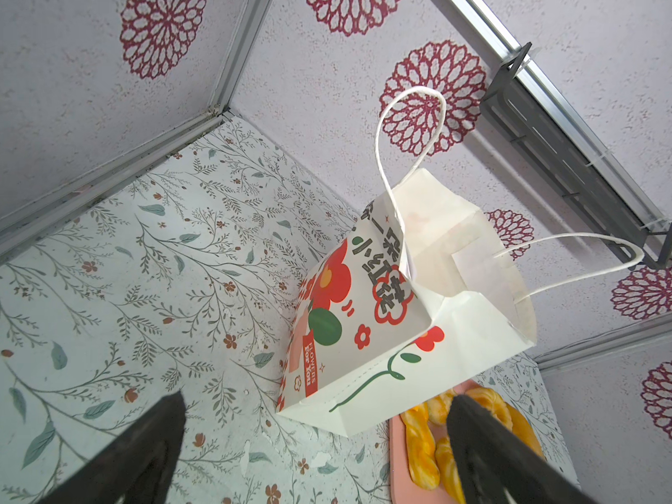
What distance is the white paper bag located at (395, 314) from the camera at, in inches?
9.8in
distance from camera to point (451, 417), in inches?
3.7in
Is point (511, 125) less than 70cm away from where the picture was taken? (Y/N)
Y
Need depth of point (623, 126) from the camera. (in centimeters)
57.2cm
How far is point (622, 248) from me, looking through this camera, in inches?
24.6in
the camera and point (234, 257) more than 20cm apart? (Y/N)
Y
